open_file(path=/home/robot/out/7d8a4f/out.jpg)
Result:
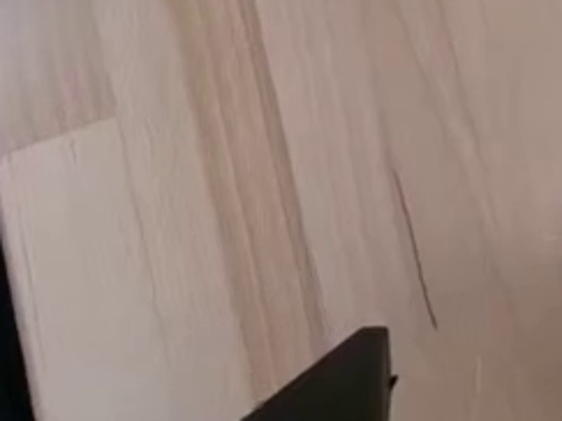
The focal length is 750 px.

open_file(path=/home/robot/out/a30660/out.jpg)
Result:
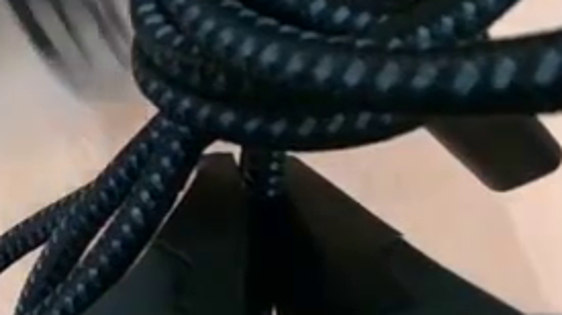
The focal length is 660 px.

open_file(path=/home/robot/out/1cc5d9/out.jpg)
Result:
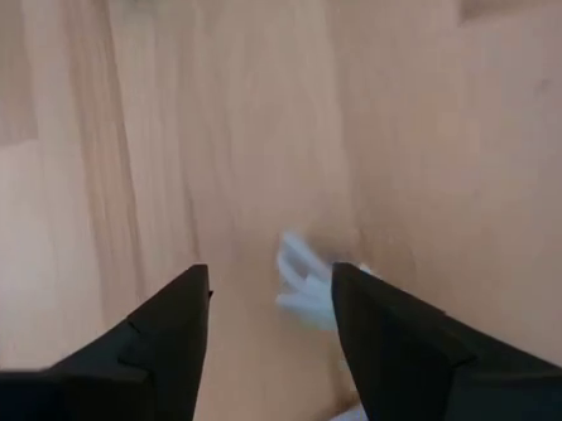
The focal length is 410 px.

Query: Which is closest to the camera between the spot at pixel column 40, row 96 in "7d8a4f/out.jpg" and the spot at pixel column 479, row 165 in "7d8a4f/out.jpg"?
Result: spot at pixel column 479, row 165 in "7d8a4f/out.jpg"
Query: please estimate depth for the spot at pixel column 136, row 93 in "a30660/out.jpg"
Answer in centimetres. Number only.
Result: 24.8
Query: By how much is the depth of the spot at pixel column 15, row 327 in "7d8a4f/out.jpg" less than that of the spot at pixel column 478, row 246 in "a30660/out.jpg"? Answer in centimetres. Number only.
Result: 4.4
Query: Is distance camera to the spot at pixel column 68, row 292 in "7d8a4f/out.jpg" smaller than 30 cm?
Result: Yes.
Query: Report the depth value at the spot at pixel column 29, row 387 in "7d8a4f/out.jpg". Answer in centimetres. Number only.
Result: 21.8
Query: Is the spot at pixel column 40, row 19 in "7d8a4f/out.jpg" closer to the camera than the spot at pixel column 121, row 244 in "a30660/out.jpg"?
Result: No.
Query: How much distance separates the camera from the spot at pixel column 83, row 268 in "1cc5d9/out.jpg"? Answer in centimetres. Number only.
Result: 17.5
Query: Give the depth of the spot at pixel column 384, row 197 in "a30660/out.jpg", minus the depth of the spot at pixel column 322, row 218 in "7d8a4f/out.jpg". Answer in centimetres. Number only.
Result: 8.1
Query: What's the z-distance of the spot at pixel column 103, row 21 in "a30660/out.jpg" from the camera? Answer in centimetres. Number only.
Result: 24.5
